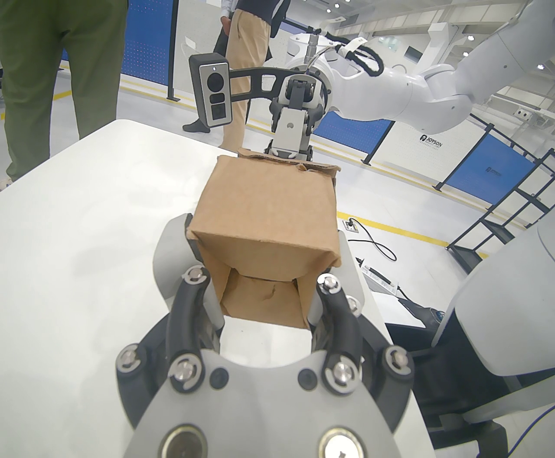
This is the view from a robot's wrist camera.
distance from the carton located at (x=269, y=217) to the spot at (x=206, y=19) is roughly 309 centimeters
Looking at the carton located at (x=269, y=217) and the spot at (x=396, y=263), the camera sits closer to the carton located at (x=269, y=217).
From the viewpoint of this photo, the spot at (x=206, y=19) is 208 centimeters away.
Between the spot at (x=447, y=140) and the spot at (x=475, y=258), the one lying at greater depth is the spot at (x=447, y=140).
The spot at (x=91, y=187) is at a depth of 32 centimeters.
